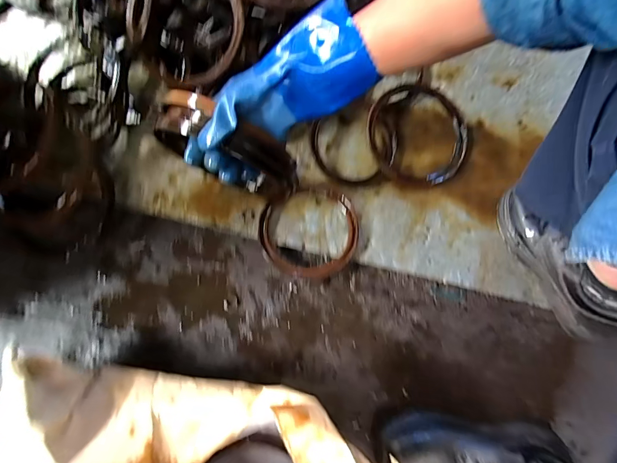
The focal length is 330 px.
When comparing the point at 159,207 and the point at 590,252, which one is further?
the point at 159,207

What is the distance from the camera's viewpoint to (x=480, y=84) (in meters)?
0.64

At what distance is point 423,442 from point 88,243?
0.60m

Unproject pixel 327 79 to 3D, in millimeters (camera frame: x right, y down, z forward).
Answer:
(20, -161, 355)

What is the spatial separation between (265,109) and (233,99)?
0.113 ft

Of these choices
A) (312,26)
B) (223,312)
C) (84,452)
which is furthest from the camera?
(223,312)

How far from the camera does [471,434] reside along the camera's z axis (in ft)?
1.53

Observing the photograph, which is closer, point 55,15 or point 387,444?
point 387,444

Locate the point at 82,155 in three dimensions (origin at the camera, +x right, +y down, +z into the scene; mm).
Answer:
(-376, -127, 557)

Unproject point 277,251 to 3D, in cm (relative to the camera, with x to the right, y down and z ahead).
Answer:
(-5.1, 3.3, 54.5)

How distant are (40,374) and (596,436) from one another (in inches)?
31.43

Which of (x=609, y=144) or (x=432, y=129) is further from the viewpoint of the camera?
(x=432, y=129)

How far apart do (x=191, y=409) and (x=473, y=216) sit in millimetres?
529

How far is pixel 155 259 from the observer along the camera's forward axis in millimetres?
561

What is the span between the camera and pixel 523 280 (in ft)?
1.83

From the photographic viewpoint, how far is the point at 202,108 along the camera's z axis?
14.95 inches

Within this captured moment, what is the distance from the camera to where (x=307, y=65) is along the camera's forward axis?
348 millimetres

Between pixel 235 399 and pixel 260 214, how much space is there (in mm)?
280

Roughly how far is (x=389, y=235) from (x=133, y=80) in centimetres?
52.2

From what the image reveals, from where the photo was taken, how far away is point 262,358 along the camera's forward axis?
1.728 ft

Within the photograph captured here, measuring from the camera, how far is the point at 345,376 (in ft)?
1.72

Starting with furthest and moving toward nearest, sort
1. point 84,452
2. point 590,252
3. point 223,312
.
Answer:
point 223,312
point 84,452
point 590,252

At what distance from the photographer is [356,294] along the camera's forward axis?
54.9 cm
